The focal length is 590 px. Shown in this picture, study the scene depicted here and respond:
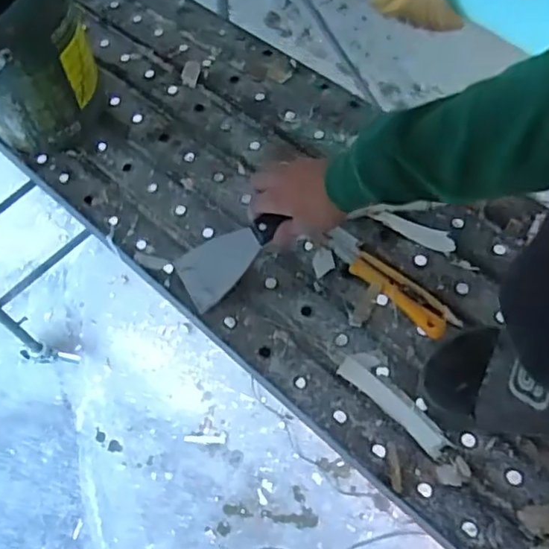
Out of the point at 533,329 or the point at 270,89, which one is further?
the point at 270,89

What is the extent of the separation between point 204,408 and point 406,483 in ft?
6.503

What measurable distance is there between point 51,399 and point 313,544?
122.3cm

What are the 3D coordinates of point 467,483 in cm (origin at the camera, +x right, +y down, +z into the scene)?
(18.2, 20.1, 58.9)

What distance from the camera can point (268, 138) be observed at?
0.792 meters

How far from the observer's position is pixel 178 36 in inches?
35.10

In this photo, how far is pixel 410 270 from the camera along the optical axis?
2.287ft

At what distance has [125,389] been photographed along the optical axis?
2.503 m

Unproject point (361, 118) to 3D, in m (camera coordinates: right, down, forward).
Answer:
(0.106, -0.197, 0.784)

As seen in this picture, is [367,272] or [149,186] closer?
[367,272]

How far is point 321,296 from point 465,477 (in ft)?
0.765

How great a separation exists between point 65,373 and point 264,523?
1.056m

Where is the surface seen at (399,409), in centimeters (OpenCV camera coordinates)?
(12.5, 13.8, 62.0)

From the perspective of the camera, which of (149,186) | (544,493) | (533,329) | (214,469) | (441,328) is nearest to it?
(533,329)

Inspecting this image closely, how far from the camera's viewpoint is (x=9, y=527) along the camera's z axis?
85.25 inches

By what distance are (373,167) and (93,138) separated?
1.433ft

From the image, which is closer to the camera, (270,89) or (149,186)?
(149,186)

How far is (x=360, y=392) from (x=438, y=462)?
0.099 metres

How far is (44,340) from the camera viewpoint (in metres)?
2.513

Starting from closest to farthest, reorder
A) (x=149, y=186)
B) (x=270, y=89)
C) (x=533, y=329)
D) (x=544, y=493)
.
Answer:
(x=533, y=329) < (x=544, y=493) < (x=149, y=186) < (x=270, y=89)

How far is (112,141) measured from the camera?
79.7 cm

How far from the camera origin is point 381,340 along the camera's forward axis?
663 mm

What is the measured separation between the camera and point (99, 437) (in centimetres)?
236.2
